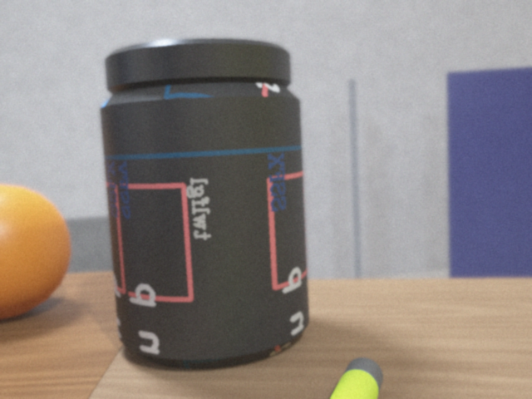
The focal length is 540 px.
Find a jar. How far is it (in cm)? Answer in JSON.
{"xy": [205, 200], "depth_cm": 18.3}
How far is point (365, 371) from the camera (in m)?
0.16
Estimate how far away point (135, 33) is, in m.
3.38
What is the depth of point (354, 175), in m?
2.66
